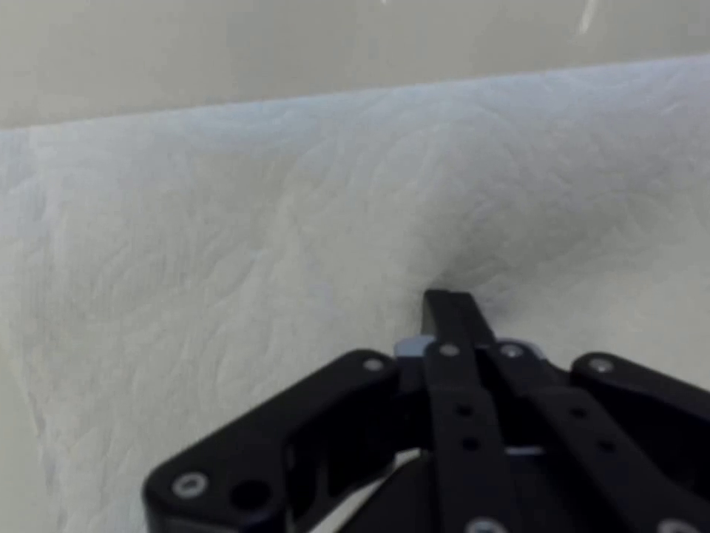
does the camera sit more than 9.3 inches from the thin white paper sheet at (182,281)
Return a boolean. false
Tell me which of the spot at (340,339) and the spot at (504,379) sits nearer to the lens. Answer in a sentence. The spot at (504,379) is closest.
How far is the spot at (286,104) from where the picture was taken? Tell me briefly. Approximately 5.9 inches.
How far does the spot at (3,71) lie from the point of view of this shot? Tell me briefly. Approximately 5.5 inches.
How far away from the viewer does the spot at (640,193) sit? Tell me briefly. 6.5 inches or so.
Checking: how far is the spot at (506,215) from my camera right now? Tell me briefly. Depth: 6.4 inches.
